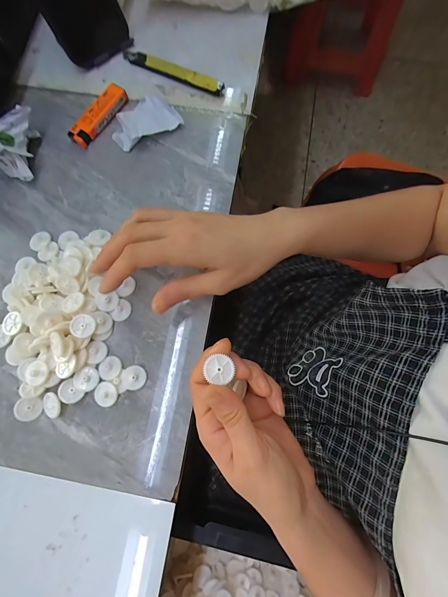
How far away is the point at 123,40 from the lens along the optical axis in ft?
1.145

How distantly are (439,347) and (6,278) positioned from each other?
374 millimetres

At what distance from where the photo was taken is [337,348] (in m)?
0.262

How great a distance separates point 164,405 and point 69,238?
193mm

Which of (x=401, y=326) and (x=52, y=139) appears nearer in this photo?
(x=401, y=326)

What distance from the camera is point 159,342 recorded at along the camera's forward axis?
0.274m

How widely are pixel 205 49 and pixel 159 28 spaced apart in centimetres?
6.5

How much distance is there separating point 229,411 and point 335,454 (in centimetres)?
10.8

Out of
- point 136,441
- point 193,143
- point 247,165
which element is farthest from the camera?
point 247,165

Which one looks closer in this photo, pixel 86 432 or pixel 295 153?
pixel 86 432

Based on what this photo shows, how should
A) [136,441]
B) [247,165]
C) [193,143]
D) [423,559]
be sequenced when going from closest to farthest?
1. [423,559]
2. [136,441]
3. [193,143]
4. [247,165]

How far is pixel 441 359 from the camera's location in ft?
0.583

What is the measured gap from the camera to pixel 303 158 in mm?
1231

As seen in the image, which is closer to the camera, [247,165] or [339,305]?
[339,305]

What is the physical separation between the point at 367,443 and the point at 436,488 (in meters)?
0.051

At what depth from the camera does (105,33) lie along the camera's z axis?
1.118 feet

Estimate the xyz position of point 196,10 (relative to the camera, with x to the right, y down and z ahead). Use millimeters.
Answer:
(-34, -365, 365)

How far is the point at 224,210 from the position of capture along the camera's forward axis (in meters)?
0.305

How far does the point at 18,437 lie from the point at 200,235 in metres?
0.241

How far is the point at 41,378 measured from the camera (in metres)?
0.255

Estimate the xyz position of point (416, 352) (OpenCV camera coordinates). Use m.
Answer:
(0.127, 0.035, 0.190)

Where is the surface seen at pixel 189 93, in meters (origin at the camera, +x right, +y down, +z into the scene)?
(-0.041, -0.241, 0.338)

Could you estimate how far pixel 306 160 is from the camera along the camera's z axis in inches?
48.43
